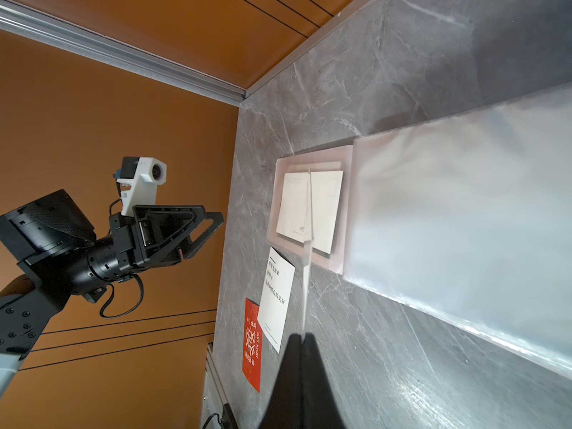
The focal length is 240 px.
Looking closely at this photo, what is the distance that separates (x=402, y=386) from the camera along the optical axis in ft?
0.710

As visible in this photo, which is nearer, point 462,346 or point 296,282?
point 462,346

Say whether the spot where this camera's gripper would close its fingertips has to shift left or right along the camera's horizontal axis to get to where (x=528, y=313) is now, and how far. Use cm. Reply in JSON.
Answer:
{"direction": "right", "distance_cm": 13.8}

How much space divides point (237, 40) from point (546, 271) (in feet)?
1.871

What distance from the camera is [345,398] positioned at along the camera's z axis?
10.79 inches

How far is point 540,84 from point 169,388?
972 millimetres

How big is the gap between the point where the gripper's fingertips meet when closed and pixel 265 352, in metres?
0.407

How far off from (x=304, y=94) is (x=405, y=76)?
196mm

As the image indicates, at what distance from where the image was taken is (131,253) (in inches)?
11.47

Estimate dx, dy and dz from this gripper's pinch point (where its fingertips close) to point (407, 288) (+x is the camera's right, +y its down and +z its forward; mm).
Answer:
(96, 9, 102)

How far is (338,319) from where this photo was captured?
0.966 feet

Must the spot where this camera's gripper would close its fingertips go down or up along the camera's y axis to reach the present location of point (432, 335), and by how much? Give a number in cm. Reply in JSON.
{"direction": "down", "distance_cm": 4.6}

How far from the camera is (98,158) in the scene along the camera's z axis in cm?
59.7

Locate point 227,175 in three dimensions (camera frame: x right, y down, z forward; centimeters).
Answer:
(-17.3, -11.1, 73.8)

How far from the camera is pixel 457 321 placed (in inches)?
6.51

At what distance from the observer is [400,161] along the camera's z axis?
20.8cm

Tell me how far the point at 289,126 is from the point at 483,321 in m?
0.376

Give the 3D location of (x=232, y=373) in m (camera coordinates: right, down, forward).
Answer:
(-0.126, 0.351, 0.590)

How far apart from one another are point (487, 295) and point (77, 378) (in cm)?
87.5

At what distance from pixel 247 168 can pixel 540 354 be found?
1.835ft

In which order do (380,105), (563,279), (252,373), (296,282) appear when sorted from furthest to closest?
1. (252,373)
2. (296,282)
3. (380,105)
4. (563,279)

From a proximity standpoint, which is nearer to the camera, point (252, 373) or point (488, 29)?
point (488, 29)

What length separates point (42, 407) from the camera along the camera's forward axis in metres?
0.613

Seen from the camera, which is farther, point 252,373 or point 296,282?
point 252,373

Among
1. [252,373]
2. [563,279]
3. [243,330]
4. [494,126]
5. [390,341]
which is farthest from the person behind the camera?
[243,330]

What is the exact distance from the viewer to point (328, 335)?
1.011ft

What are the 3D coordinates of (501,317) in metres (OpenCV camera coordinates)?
(0.137, 0.061, 0.145)
